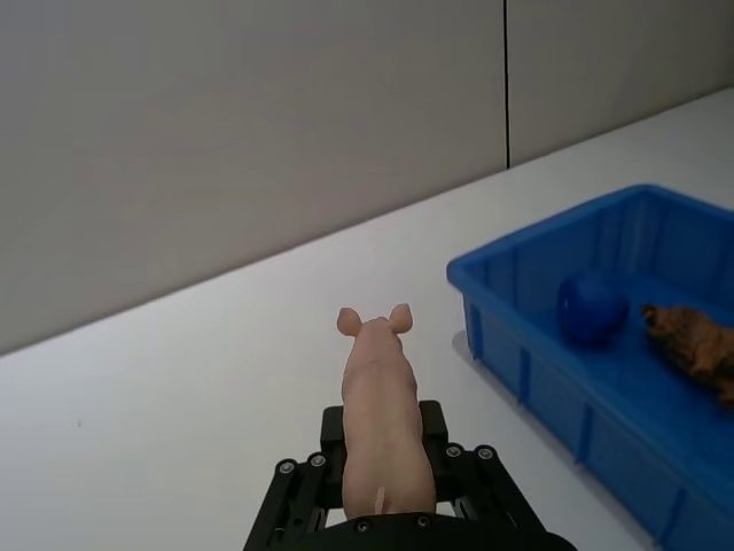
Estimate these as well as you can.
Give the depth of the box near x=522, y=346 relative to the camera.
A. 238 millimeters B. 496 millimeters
A

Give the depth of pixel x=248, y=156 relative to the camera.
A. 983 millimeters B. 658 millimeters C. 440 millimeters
C

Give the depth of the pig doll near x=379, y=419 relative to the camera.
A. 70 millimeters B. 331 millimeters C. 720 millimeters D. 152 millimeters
D

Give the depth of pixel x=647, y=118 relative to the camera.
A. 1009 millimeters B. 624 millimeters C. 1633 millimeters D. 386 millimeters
B

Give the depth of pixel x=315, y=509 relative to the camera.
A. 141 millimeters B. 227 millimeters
A

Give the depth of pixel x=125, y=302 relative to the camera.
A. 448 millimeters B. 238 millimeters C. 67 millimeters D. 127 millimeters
A

